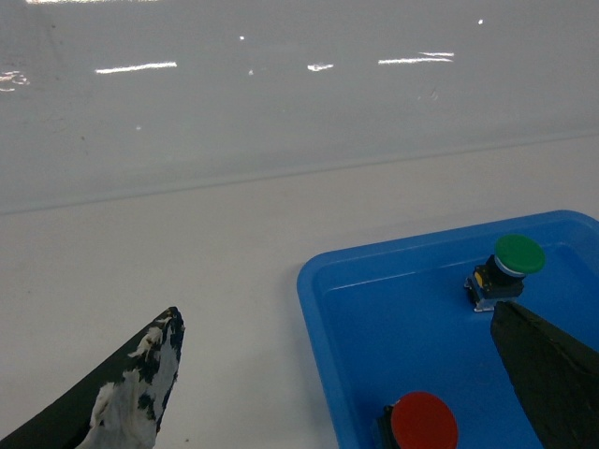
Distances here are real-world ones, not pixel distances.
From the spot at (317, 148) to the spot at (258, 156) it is 0.076 m.
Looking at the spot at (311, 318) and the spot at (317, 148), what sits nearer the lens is the spot at (311, 318).
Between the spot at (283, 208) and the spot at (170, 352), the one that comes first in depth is the spot at (170, 352).
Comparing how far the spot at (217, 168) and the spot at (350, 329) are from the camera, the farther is the spot at (217, 168).
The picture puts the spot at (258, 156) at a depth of 0.470 m.
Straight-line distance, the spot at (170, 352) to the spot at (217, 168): 0.399 m.
